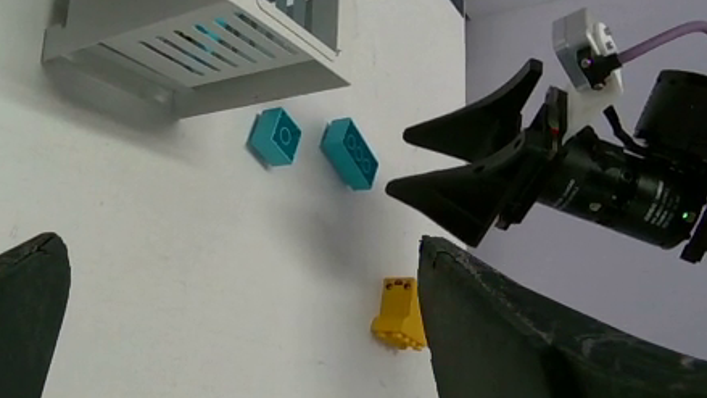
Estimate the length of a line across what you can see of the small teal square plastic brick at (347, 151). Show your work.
Physical size: about 7.1 cm
Edges: (330, 123), (370, 187)
Size in pixels = sqrt((370 - 330)^2 + (187 - 123)^2) = 75 px
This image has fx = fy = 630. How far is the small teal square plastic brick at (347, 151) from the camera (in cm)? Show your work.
Depth = focal length * physical size / size in pixels = 630 * 7.1 / 75 = 59.6 cm
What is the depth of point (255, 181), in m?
0.480
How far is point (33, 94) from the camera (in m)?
0.333
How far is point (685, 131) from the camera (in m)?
0.429
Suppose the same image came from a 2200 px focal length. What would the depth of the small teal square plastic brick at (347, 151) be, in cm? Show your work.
Depth = focal length * physical size / size in pixels = 2200 * 7.1 / 75 = 208.3 cm
